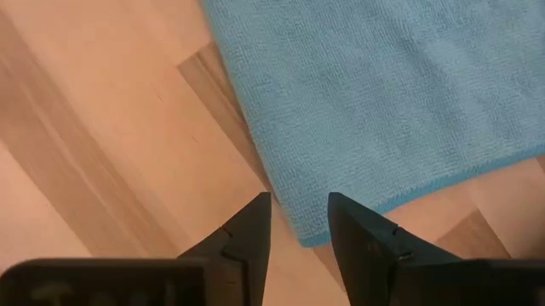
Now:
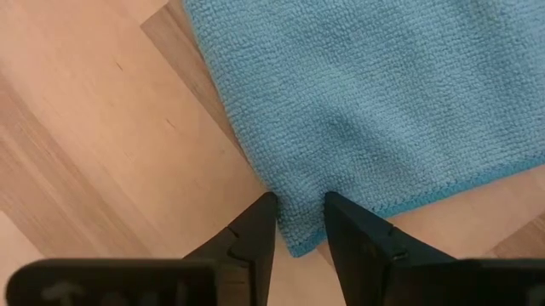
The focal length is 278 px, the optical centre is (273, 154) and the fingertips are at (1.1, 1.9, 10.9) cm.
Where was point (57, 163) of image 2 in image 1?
[102, 169]
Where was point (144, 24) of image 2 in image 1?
[180, 65]
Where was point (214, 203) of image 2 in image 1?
[226, 204]
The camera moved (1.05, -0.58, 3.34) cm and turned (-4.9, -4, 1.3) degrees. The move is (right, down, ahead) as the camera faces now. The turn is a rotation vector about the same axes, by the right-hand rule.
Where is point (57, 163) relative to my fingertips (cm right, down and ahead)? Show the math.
Match in image 1: (102, 169)
Lens distortion: small
With the camera's turn undone = (102, 169) rotated by (4.9, 4, -1.3) degrees = (128, 149)
Parallax in x = 128 - 57 = 71 px
Pixels from centre = 128 - 273 = -145 px
Depth = (focal length × move right - pixels from centre × move ahead) / parallax = (278 × 1.05 - (-145) × 3.34) / 71 = (291.9 - (-484.3)) / 71 = 776.2 / 71 = 10.9 cm
Right of the camera = (x - centre x) × depth / focal length = (57 - 273) × 10.9 / 278 = -8.5 cm
Down from the camera = (y - centre y) × depth / focal length = (163 - 154) × 10.9 / 278 = 0.4 cm
Offset = (right, down, depth) - fingertips = (-8.5, 0.4, 10.9) - (1.1, 1.9, 10.9) = (-9.6, -1.5, 0.0) cm
Between the fingers? no
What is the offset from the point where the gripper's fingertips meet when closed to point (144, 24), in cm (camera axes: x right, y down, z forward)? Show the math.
Match in image 1: (180, 65)
Lens distortion: small
With the camera's turn undone = (180, 65) rotated by (4.9, 4, -1.3) degrees = (196, 42)
Parallax in x = 196 - 144 = 52 px
Pixels from centre = 196 - 273 = -77 px
Depth = (focal length × move right - pixels from centre × move ahead) / parallax = (278 × 1.05 - (-77) × 3.34) / 52 = (291.9 - (-257.18)) / 52 = 549.08 / 52 = 10.6 cm
Right of the camera = (x - centre x) × depth / focal length = (144 - 273) × 10.6 / 278 = -4.9 cm
Down from the camera = (y - centre y) × depth / focal length = (24 - 154) × 10.6 / 278 = -5.0 cm
Offset = (right, down, depth) - fingertips = (-4.9, -5.0, 10.6) - (1.1, 1.9, 10.9) = (-6.0, -6.9, -0.3) cm
Between the fingers? no
